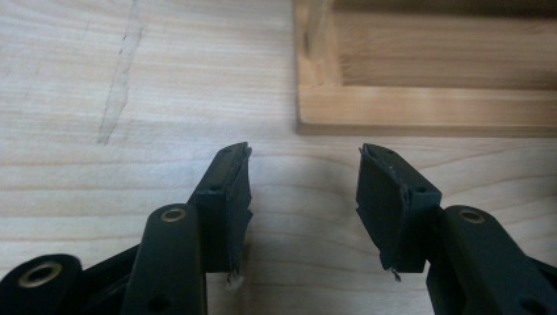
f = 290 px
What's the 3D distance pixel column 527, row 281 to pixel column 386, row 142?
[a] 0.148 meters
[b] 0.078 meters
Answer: b
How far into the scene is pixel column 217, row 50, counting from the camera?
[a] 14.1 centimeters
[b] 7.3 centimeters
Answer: a
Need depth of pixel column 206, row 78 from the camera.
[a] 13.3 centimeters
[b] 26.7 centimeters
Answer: a
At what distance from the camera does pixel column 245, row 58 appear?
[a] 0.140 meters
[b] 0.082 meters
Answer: a
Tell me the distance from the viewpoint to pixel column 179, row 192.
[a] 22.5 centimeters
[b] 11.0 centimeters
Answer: b
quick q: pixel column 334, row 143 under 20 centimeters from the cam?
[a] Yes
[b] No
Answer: a
